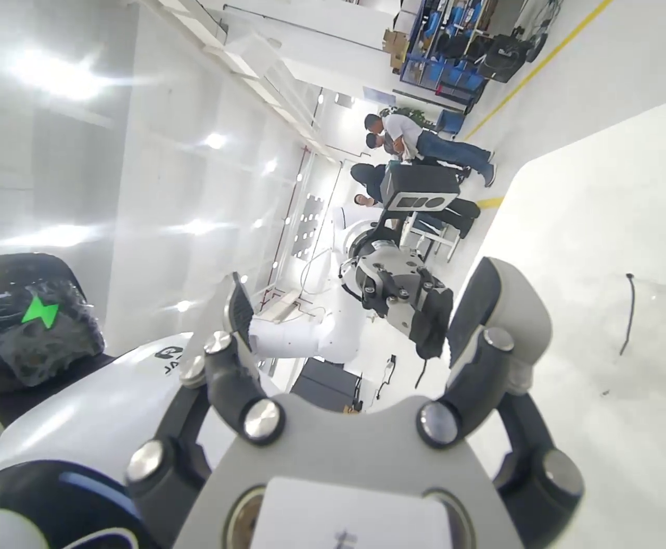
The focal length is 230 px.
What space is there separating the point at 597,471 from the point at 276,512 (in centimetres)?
38.1

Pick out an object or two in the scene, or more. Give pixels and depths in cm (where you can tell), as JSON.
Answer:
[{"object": "white table", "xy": [573, 207], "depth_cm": 41.5}, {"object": "thin black strip", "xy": [420, 379]}, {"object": "thin black plastic zip tie", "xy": [632, 297]}]

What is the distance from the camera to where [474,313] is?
0.086m

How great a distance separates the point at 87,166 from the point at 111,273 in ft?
5.268

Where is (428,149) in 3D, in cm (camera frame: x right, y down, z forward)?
(84.1, -118.7, 255.5)

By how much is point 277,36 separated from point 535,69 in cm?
429.6

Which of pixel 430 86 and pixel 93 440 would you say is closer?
pixel 93 440

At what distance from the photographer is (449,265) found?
2.895m

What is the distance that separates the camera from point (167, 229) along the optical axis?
165.37 inches

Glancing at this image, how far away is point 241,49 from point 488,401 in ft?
17.704

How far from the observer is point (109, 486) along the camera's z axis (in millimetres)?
237

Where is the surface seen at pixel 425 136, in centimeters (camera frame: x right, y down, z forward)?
(79.3, -132.4, 253.0)

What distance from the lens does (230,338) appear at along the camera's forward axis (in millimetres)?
83

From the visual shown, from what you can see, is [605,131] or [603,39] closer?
[605,131]

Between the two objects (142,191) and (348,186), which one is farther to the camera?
(348,186)

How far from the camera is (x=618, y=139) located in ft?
1.238

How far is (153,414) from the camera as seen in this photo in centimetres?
29.7

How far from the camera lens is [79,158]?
2.997 metres
